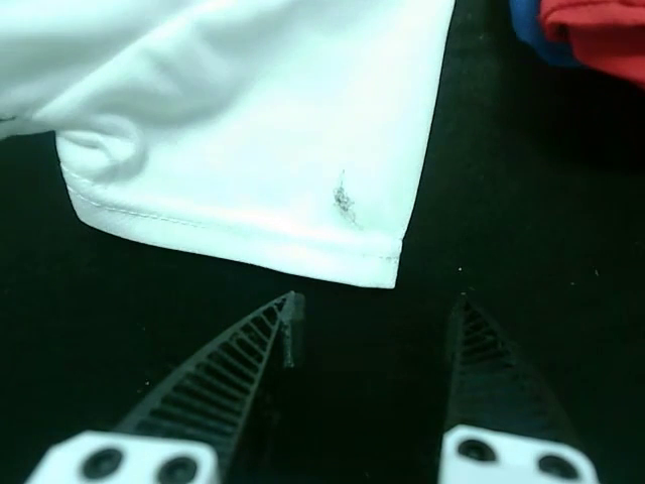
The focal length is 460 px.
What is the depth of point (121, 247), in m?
0.165
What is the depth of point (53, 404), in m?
0.176
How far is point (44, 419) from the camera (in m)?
0.177
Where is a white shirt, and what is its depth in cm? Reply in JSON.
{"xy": [252, 122], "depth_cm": 15.5}
